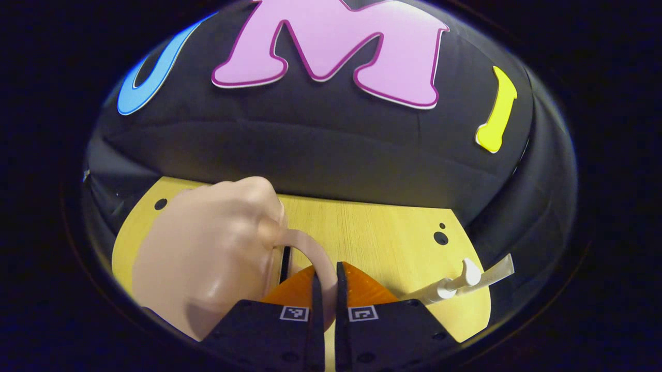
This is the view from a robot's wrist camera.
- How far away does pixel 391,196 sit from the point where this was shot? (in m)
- 0.432 metres.
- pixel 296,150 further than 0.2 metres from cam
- Yep.
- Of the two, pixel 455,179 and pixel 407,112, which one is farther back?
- Pixel 455,179.
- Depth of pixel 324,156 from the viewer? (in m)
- 0.320 metres.
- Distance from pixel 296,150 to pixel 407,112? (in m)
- 0.214 metres.
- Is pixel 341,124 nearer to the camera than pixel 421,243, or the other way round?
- Pixel 341,124.
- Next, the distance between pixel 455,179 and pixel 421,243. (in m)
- 0.216 metres.
